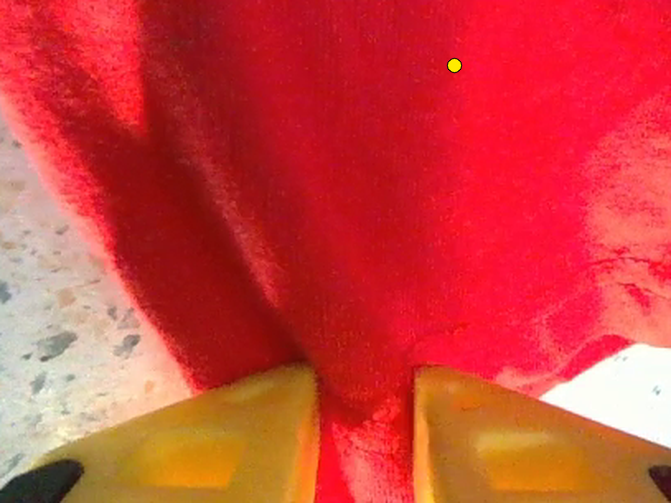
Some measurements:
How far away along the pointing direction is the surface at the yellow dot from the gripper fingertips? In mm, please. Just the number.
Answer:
10
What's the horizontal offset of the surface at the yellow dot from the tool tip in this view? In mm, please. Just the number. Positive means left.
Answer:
-11
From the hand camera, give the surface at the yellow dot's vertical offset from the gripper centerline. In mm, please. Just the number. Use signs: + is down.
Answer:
-47
